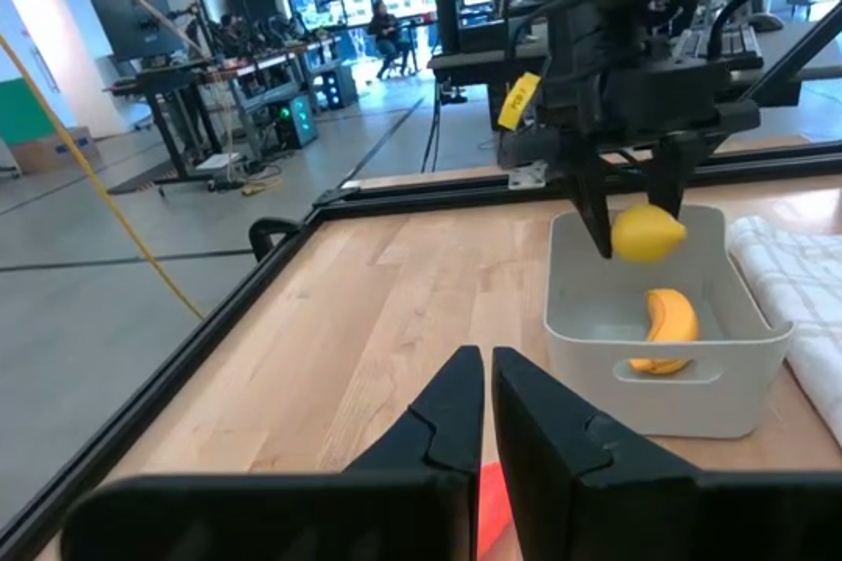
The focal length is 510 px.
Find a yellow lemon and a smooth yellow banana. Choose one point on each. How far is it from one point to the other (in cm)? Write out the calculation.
Yellow lemon: at (649, 232), depth ≈ 34.8 cm
Smooth yellow banana: at (669, 306), depth ≈ 37.7 cm
Gap in the image plane ≈ 5.8 cm
Depth gap = 37.7 - 34.8 = 2.9 cm
Total distance = sqrt(gap in the image plane^2 + depth gap^2) = sqrt(5.8^2 + 2.9^2) = 6.5 cm
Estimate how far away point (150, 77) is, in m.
3.75
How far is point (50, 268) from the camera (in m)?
3.20
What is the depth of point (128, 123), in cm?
531.5
